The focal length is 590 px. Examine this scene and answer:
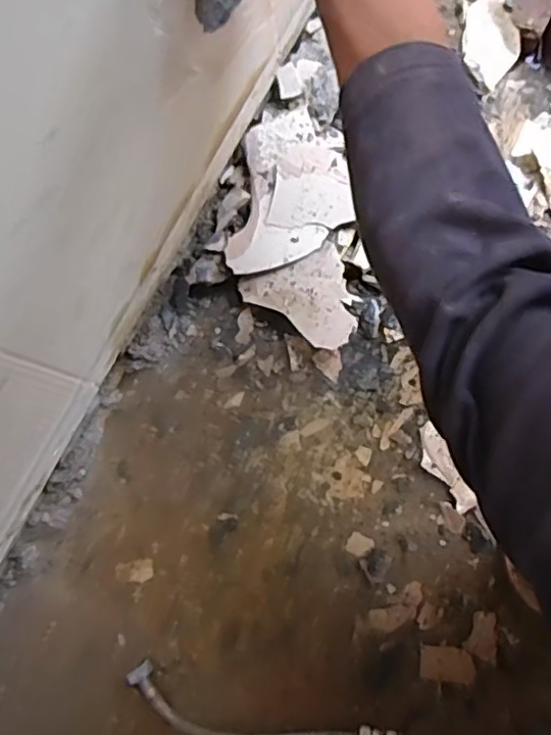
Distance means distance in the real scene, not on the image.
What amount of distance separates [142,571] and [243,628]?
0.354 feet

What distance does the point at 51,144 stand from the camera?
0.34 meters

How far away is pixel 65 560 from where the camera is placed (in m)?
0.56

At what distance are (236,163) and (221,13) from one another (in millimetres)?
150

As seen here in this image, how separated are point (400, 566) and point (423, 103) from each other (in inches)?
15.99

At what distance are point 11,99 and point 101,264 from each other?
0.15 metres

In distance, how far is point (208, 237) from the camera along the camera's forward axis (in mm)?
587

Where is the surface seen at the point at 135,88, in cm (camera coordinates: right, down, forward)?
(-8.2, -16.7, 38.2)

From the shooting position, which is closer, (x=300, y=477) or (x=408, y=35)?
(x=408, y=35)

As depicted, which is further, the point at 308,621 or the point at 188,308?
the point at 188,308

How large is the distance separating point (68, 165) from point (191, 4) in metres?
0.14

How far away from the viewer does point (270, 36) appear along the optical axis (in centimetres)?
51.2

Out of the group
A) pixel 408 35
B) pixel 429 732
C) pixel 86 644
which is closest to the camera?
pixel 408 35

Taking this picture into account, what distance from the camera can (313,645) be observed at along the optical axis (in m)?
0.52

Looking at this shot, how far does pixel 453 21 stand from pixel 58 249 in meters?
0.43

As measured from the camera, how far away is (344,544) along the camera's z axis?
540 mm

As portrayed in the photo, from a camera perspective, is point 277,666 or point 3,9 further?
point 277,666

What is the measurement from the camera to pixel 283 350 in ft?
1.88

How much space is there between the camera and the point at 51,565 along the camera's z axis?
556 mm

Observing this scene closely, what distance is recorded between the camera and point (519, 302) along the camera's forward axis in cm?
22.3

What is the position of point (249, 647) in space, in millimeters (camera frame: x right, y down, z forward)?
(-22, 252, 521)

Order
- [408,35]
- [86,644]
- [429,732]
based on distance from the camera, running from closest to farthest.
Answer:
[408,35] → [429,732] → [86,644]

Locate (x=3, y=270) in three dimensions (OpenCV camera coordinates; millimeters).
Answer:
(-146, -52, 349)
